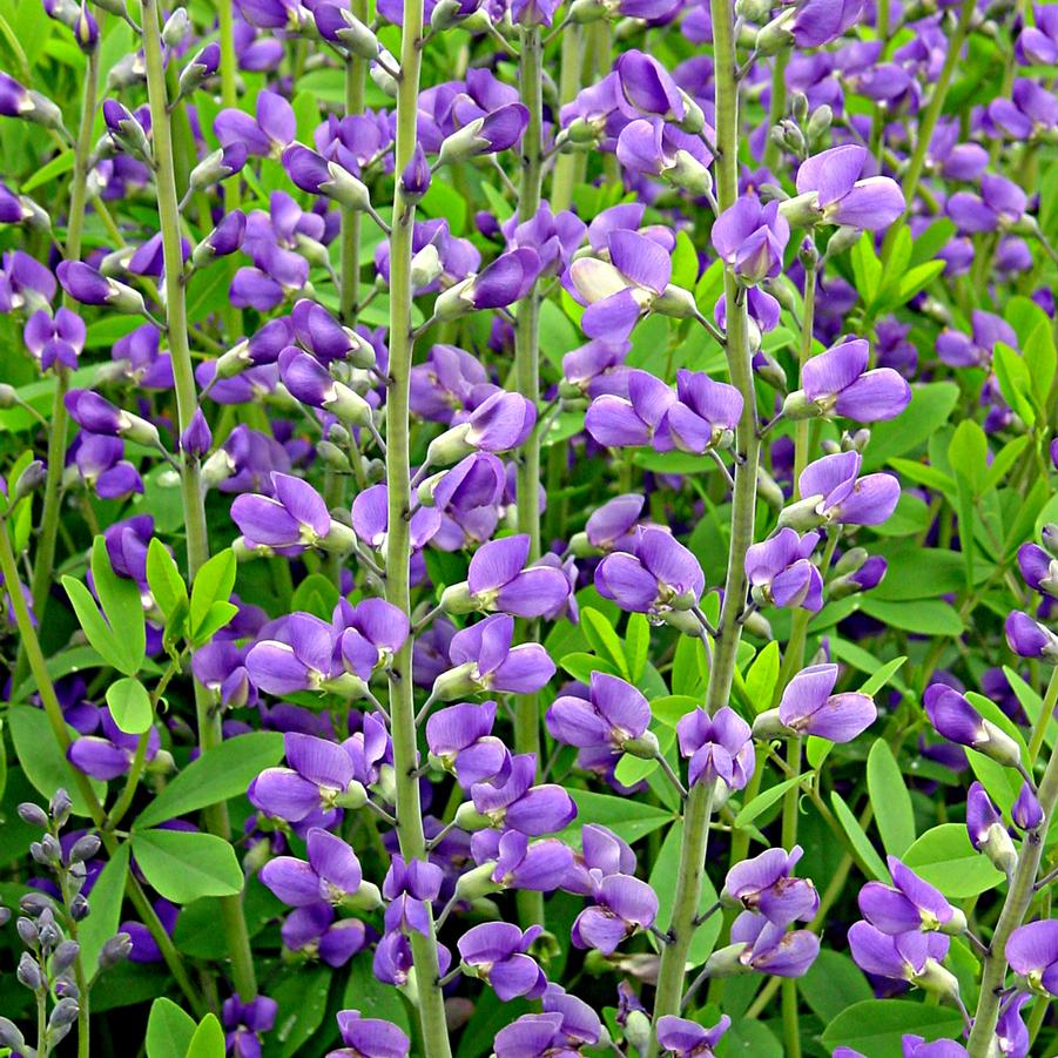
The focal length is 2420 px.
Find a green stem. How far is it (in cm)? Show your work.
Location: (61, 373)
Edges: (19, 679), (94, 49)
Span in the image = √((94 − 19)² + (679 − 49)²) = 634 px
True span ≈ 15.6 cm
Depth = focal length × true span ÷ span in the image = 2420 × 15.6 ÷ 634 = 59.5 cm
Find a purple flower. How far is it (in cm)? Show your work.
Location: (848, 386)
Edges: (790, 393), (910, 389)
Span in the image = √((910 − 790)² + (393 − 389)²) = 120 px
True span ≈ 2.4 cm
Depth = focal length × true span ÷ span in the image = 2420 × 2.4 ÷ 120 = 48.4 cm
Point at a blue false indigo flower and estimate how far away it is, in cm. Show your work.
Location: (507, 583)
Edges: (445, 588), (567, 580)
Span in the image = √((567 − 445)² + (588 − 580)²) = 122 px
True span ≈ 2.4 cm
Depth = focal length × true span ÷ span in the image = 2420 × 2.4 ÷ 122 = 47.6 cm
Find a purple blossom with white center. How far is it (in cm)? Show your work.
Location: (772, 888)
Edges: (727, 874), (819, 902)
Span in the image = √((819 − 727)² + (902 − 874)²) = 96 px
True span ≈ 1.9 cm
Depth = focal length × true span ÷ span in the image = 2420 × 1.9 ÷ 96 = 47.9 cm
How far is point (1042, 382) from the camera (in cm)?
62.9
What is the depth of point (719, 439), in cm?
46.3
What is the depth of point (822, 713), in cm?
47.2
